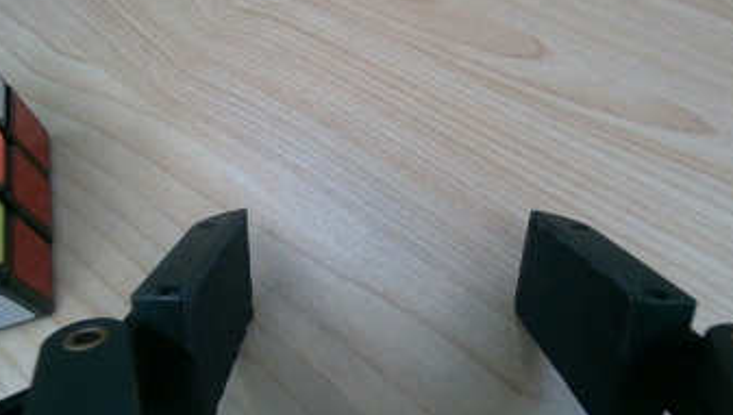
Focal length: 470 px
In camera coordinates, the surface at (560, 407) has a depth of 0.096 m.
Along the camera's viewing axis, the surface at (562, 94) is 0.143 m out.
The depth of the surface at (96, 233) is 0.111 m.
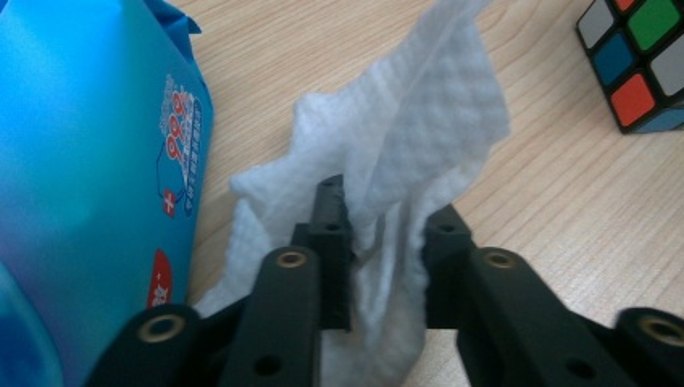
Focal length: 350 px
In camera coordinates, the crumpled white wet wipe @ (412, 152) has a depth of 0.077 m.
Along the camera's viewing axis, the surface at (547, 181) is 0.124 m out.
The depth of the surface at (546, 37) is 0.148 m.
